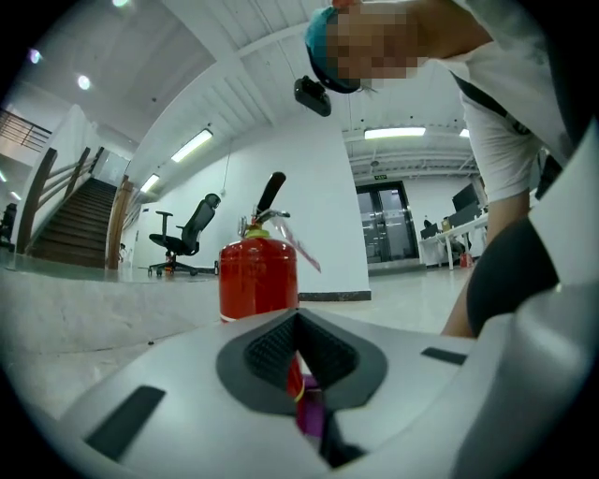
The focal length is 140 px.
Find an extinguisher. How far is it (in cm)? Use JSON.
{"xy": [258, 265], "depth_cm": 17.0}
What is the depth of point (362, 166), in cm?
338.0
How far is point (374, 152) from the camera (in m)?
2.619
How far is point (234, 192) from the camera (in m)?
1.999
